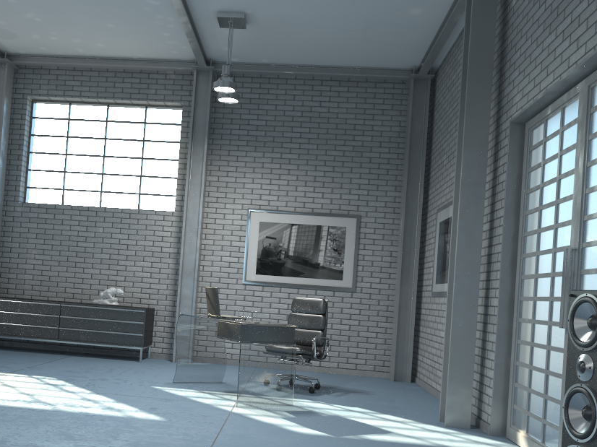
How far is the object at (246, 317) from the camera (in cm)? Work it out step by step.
Edge pixels: (234, 321), (260, 321)
Actual size ≈ 22.9 cm
Size in the image = 260 − 234 = 26 px
Focal length ≈ 640 px
Distance = focal length × actual size ÷ size in the image = 640 × 22.9 ÷ 26 = 563.7 cm
